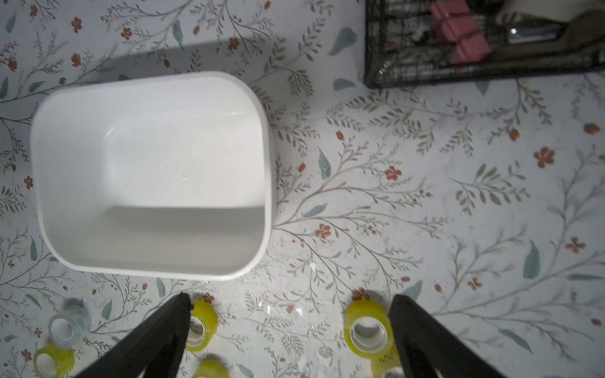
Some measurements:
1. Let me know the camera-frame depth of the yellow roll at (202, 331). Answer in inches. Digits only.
10.5
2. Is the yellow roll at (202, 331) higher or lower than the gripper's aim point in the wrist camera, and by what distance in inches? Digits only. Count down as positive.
+7.3
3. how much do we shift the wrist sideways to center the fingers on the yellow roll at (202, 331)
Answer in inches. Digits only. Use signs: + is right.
-4.6
